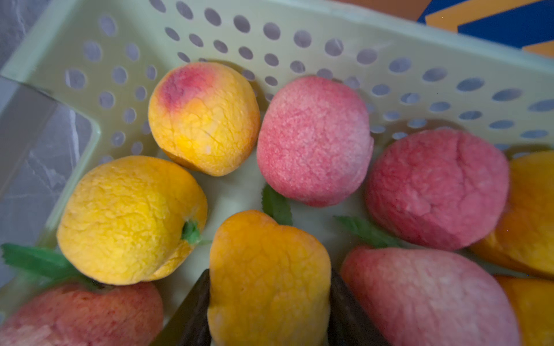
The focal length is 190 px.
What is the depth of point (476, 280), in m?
0.072
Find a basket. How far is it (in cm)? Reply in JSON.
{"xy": [95, 55], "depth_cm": 9.6}
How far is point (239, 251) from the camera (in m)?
0.077
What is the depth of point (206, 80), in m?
0.101
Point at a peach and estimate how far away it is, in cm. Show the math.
Pixel: (314, 141)
Edge pixels: (262, 124), (370, 158)
Apparent size = sqrt((370 - 262)^2 + (158 - 124)^2) = 113 px
Physical size: about 5.8 cm
Depth = focal length * physical size / apparent size = 190 * 5.8 / 113 = 9.8 cm
